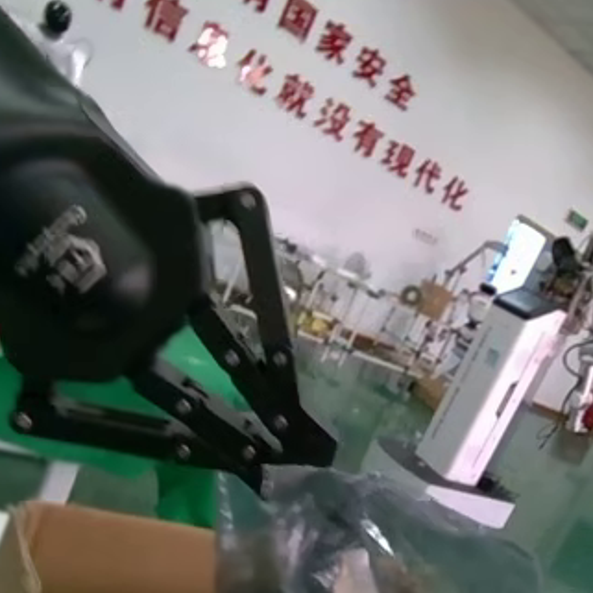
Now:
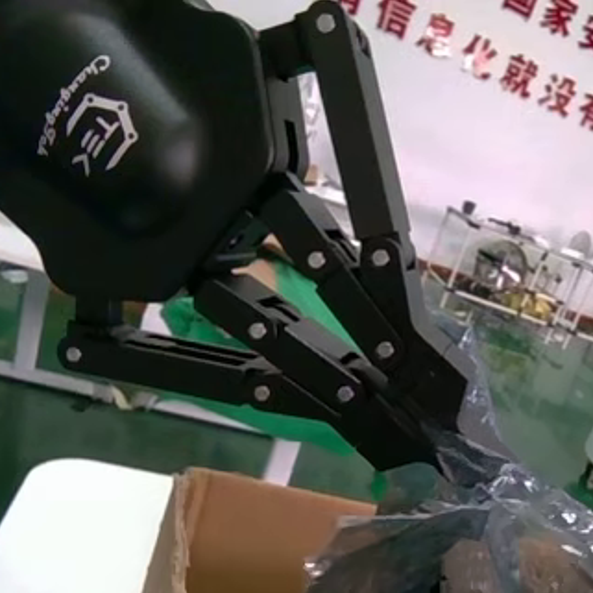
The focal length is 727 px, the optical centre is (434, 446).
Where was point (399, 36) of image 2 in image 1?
[170, 38]
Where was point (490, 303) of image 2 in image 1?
hidden
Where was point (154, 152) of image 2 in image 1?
[113, 278]
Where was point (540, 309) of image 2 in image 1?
[317, 327]
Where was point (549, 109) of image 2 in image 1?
[324, 132]
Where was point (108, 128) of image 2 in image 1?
[81, 260]
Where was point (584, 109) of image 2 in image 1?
[358, 136]
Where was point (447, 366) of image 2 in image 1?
[323, 432]
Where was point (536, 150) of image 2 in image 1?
[312, 171]
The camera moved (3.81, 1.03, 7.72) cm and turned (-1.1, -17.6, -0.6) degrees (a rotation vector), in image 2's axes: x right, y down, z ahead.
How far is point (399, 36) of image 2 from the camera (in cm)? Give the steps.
In image 1: (170, 38)
Lens distortion: too large to triangulate
Depth by eye ≈ 522.9 cm
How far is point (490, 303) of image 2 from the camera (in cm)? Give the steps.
In image 1: hidden, so can't triangulate
Depth by eye ≈ 569.7 cm
